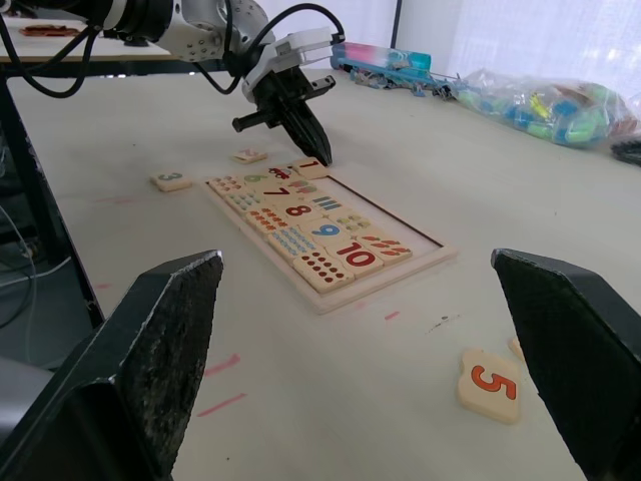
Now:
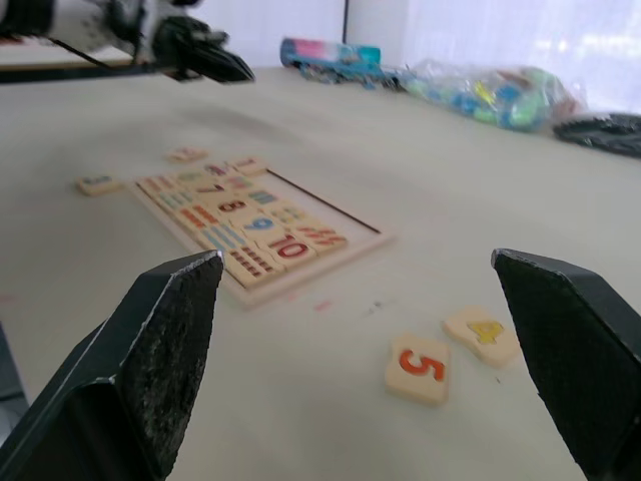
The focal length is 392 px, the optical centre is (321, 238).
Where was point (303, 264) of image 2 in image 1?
[371, 272]
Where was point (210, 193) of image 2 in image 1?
[276, 196]
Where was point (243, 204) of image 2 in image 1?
[309, 209]
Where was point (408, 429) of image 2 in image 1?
[483, 442]
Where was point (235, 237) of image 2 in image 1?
[305, 242]
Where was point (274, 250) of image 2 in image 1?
[343, 256]
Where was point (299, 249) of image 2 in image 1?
[366, 257]
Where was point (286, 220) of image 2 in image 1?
[352, 228]
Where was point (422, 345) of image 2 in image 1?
[492, 362]
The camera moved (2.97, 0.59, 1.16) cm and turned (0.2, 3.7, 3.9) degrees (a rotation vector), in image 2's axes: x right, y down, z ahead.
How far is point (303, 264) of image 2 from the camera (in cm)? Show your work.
In image 1: (371, 272)
Lens distortion: small
Without the rotation = (371, 272) rotated by (-0.2, -3.7, -3.9) degrees = (348, 271)
Parallax in x = 348 - 303 = 45 px
Pixels from centre = 348 - 321 = 27 px
Depth = (focal length · move right - pixels from centre · move ahead) / parallax = (392 · 2.97 - 27 · 1.16) / 45 = (1164.24 - 31.32) / 45 = 1132.92 / 45 = 25.2 cm
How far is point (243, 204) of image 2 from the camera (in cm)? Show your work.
In image 1: (309, 209)
Lens distortion: small
Without the rotation = (309, 209) rotated by (-0.2, -3.7, -3.9) degrees = (282, 212)
Parallax in x = 282 - 243 = 39 px
Pixels from centre = 282 - 321 = -39 px
Depth = (focal length · move right - pixels from centre · move ahead) / parallax = (392 · 2.97 - (-39) · 1.16) / 39 = (1164.24 - (-45.24)) / 39 = 1209.48 / 39 = 31.0 cm
